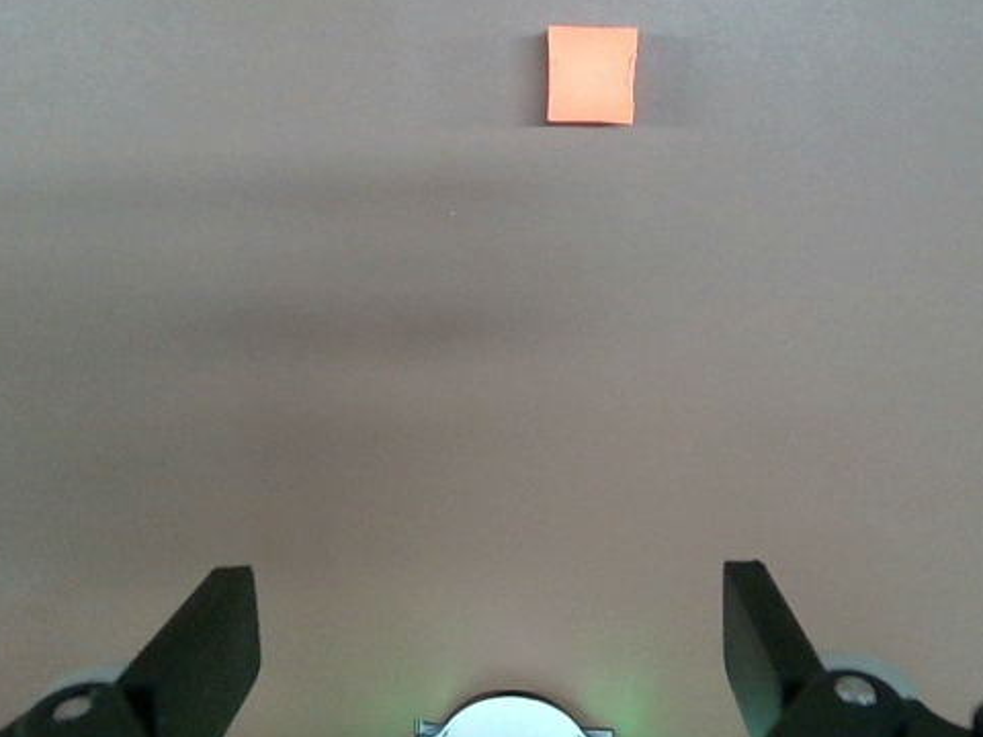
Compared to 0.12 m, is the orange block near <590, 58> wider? no
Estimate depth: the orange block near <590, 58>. about 21.1 in
